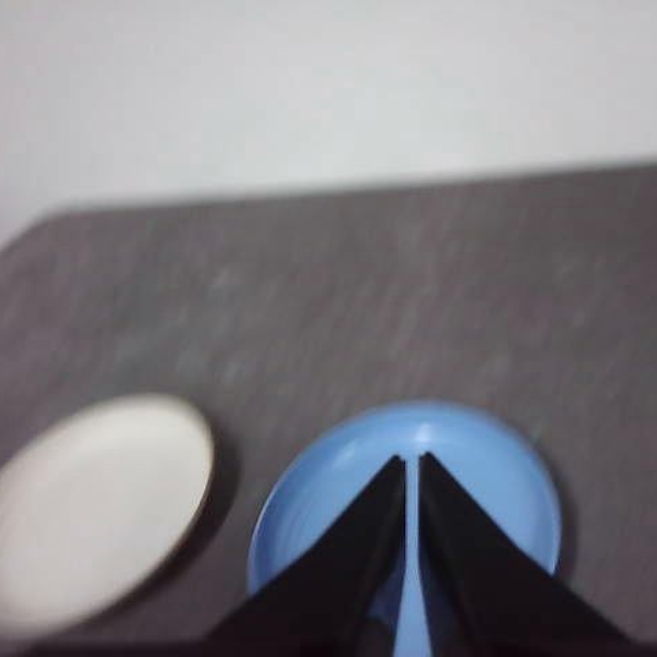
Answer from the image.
how much do we shift the wrist sideways to center the fingers on the blue plate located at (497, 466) Answer: Right: 61 millimeters
Compute the depth of the blue plate in camera coordinates. Answer: Approximately 431 millimeters
